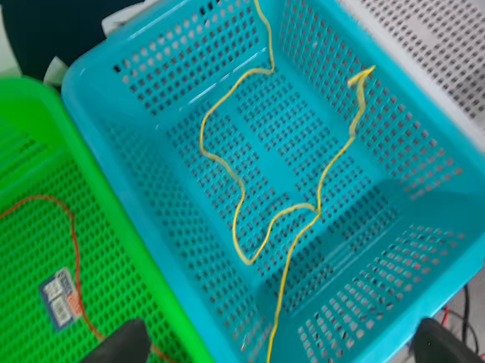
<question>Straight-line distance, gripper fingertips to the small label sticker near (59, 293)? Give it in m. Leave out the unit.</question>
<answer>0.321</answer>
<question>Please estimate the fingertips' distance from the blue basket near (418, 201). Give it in m. Leave out the unit.</question>
<answer>0.260</answer>
